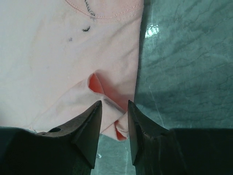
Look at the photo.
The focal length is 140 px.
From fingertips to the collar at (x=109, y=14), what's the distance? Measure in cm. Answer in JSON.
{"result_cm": 9.0}
